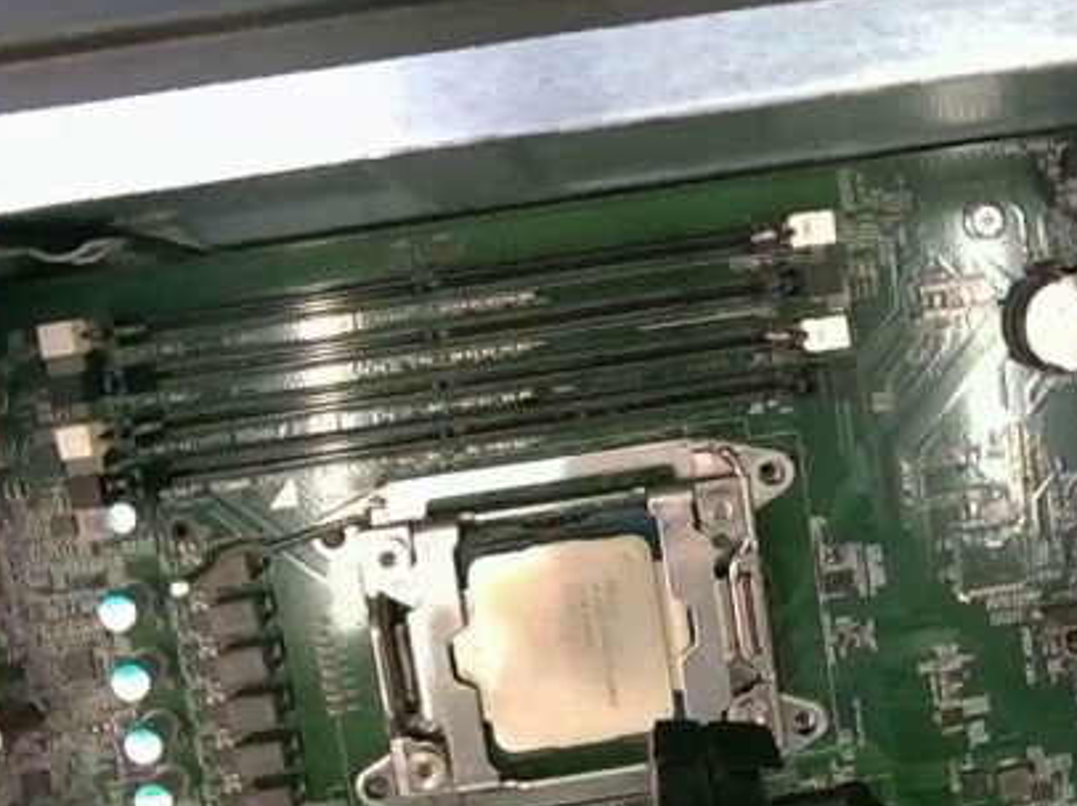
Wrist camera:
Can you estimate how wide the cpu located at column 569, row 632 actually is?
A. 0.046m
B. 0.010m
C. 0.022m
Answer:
A
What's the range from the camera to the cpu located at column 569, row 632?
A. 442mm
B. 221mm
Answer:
B
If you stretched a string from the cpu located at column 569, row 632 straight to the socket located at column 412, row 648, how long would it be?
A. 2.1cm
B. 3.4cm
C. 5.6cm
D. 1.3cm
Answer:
B
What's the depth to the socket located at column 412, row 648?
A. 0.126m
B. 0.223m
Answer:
B
